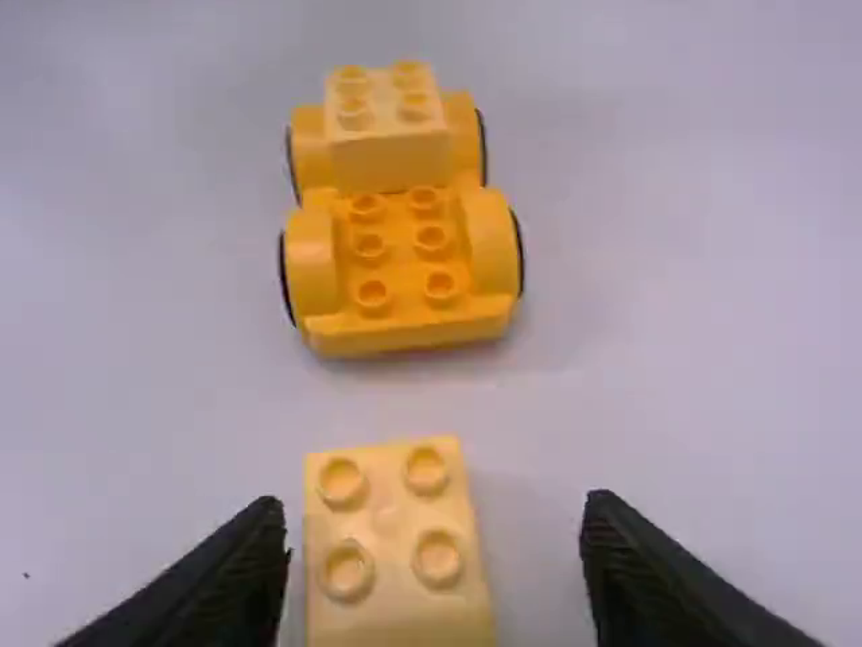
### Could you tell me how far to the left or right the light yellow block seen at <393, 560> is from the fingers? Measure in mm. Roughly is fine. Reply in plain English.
Centering the tool tip on the light yellow block seen at <393, 560> calls for a sideways translation of 7 mm to the left.

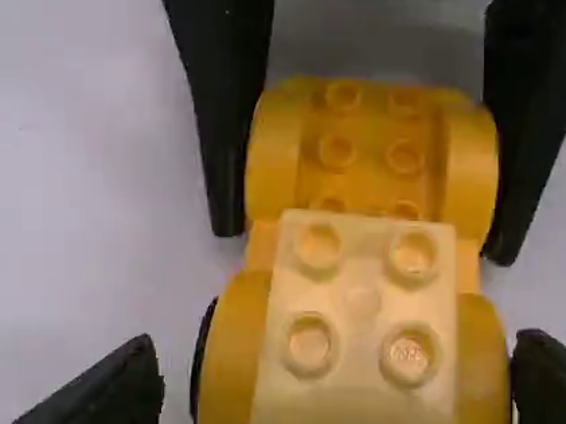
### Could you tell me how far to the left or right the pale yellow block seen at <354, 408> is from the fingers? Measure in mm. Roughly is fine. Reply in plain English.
Centering the tool tip on the pale yellow block seen at <354, 408> calls for a sideways translation of 3 mm to the right.

